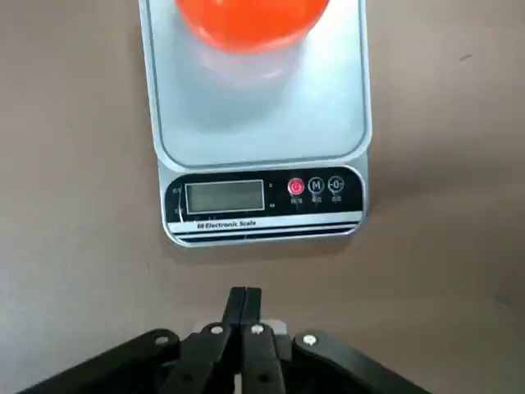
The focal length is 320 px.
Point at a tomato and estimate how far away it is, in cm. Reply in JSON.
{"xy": [250, 20], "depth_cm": 15.5}
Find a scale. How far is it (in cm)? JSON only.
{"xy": [258, 115], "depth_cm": 20.8}
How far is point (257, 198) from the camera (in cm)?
22.8
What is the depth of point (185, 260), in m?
0.248
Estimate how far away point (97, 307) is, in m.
0.246
